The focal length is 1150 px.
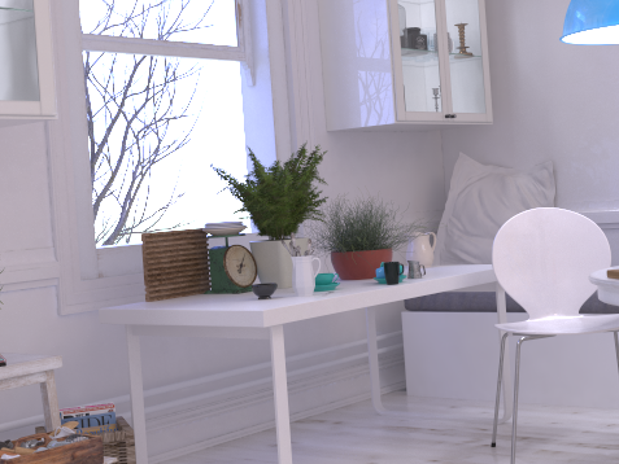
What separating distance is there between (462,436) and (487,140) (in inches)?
75.5

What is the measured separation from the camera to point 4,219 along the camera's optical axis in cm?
391

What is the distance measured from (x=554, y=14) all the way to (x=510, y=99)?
1.54 ft

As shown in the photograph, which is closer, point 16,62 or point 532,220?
point 16,62

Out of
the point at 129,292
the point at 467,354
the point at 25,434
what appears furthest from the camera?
the point at 467,354

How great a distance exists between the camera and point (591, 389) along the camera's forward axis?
4688 mm

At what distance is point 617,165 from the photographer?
17.5 ft

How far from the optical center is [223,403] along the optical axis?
4664mm

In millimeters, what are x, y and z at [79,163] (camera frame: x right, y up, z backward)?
(-830, 248, -4205)

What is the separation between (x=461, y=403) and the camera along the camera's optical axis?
5.00m

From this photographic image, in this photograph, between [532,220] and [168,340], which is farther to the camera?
[168,340]

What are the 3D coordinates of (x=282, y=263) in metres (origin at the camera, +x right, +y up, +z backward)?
(-0.10, -0.11, -4.10)

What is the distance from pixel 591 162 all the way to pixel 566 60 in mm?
510

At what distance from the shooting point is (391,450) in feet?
13.8

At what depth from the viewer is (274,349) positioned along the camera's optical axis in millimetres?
3463

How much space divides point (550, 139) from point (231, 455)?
2.30 m

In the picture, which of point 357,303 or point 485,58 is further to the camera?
point 485,58

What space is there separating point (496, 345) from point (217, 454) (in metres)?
1.34

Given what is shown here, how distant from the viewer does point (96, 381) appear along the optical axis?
13.7 feet

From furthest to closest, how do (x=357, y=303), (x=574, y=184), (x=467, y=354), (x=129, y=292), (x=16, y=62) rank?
(x=574, y=184) → (x=467, y=354) → (x=129, y=292) → (x=357, y=303) → (x=16, y=62)

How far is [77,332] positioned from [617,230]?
2604 millimetres

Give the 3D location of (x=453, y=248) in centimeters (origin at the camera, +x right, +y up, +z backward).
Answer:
(70, -8, -559)

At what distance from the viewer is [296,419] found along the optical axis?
4893 mm
